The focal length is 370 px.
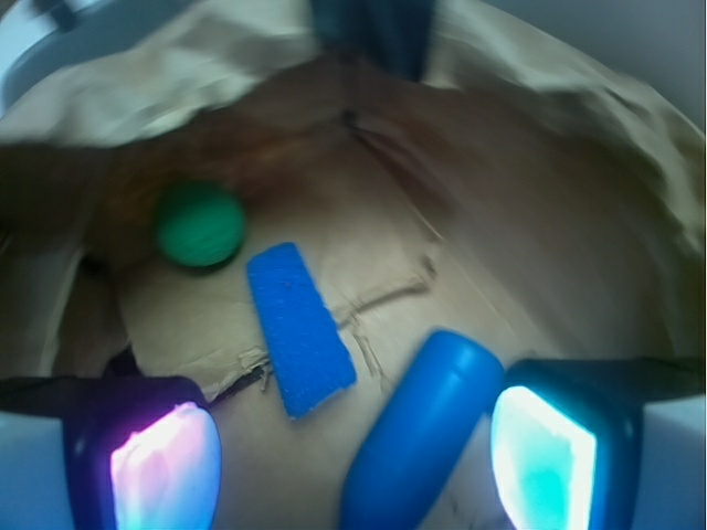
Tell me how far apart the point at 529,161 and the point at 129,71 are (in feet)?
0.46

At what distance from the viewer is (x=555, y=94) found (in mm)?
92

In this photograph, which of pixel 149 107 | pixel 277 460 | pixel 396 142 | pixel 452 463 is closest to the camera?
pixel 149 107

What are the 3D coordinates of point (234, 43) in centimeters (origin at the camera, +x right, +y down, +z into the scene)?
(-2.7, -6.0, 9.3)

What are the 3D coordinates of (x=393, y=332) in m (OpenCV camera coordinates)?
(0.026, 0.029, 0.167)

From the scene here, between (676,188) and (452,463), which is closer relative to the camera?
(676,188)

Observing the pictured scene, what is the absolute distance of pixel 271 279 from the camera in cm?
15.1

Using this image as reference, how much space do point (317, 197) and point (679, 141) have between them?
0.471ft

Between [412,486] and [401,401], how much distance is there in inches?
1.13

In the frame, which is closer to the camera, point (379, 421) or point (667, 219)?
point (667, 219)

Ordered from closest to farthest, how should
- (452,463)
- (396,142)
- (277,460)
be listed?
(452,463)
(277,460)
(396,142)

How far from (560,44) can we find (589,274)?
0.313ft

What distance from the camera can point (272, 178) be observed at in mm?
193

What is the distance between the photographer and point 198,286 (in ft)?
0.58

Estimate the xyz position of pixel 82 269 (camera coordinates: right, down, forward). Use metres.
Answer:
(-0.115, 0.000, 0.159)

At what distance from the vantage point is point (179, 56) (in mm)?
92

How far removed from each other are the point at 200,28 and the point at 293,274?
9.2 cm

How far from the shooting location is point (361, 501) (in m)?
0.12

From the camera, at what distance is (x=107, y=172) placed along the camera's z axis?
0.479 ft

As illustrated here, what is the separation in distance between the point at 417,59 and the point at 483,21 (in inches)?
0.78

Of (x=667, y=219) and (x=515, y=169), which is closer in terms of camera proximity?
(x=667, y=219)

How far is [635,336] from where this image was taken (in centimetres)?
14.1

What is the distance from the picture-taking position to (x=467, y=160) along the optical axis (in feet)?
0.53
